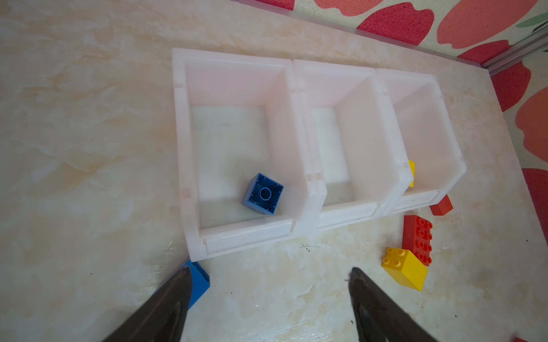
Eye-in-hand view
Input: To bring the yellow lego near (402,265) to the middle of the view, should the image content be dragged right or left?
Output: left
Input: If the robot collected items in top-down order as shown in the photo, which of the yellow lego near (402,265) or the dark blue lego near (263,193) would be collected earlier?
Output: the dark blue lego
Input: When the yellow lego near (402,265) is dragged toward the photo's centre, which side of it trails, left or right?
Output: right
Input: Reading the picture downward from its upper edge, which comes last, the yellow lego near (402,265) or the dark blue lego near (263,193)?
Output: the yellow lego
